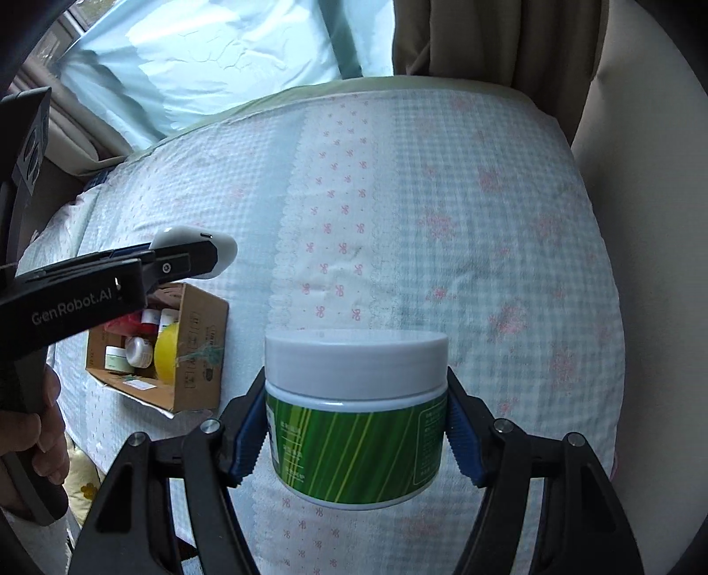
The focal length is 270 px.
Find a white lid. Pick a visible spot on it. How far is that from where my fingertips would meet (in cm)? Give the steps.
Where the fingertips would meet: at (356, 377), depth ≈ 12.9 cm
White lid: at (328, 364), depth ≈ 7.1 cm
Forward = object depth - fingertip depth = 7.1 - 12.9 = -5.8 cm
Right of the fingertips ≈ -0.8 cm
Down from the fingertips ≈ -2.0 cm
Straight-line distance = sqrt(forward^2 + right^2 + down^2) = sqrt((-5.8)^2 + (-0.8)^2 + (-2.0)^2) = 6.2 cm
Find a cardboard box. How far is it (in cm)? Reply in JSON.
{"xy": [202, 312], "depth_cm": 33.0}
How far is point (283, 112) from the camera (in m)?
0.488
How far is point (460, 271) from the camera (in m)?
0.328
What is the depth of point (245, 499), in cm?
30.2
